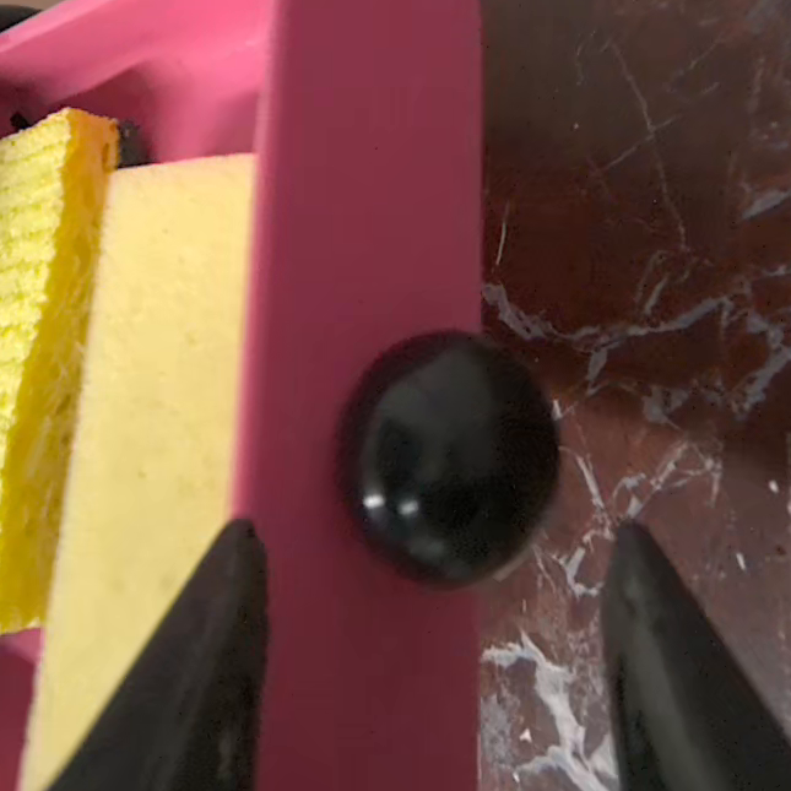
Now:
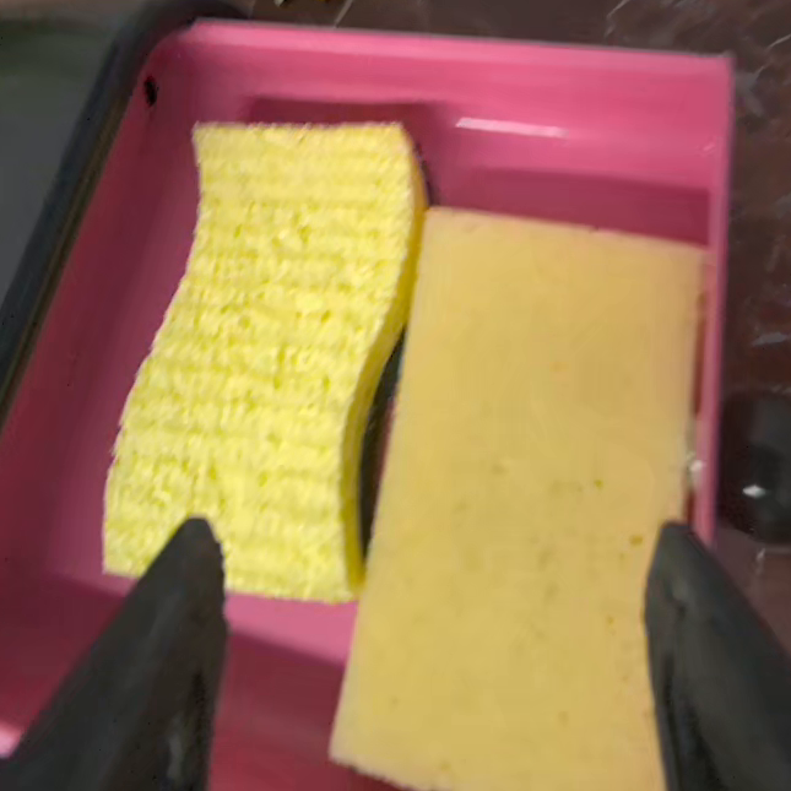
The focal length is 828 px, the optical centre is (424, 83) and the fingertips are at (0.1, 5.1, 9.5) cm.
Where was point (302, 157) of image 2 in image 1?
[15, 163]
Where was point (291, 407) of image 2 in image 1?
out of view
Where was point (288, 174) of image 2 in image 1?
[6, 184]
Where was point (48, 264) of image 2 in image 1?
out of view
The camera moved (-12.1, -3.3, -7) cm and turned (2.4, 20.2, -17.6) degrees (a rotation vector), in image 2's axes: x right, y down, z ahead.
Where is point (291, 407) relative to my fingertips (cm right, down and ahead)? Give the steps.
In image 1: out of view, so can't triangulate
Depth by eye ≈ 20.6 cm
Right of the camera ≈ -3.3 cm
Down from the camera ≈ 7.5 cm
From the fingertips = (right, down, depth) - fingertips = (-3.3, 7.5, 20.6) - (0.1, 5.1, 9.5) = (-3.4, 2.4, 11.1) cm
If I closed now, would that point be between the fingertips? no
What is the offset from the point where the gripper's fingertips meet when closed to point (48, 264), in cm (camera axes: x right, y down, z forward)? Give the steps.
In image 1: out of view, so can't triangulate
Depth by eye ≈ 20.9 cm
Right of the camera ≈ -9.5 cm
Down from the camera ≈ 4.2 cm
From the fingertips = (right, down, depth) - fingertips = (-9.5, 4.2, 20.9) - (0.1, 5.1, 9.5) = (-9.6, -0.9, 11.4) cm
If I closed now, would that point be between the fingertips? no
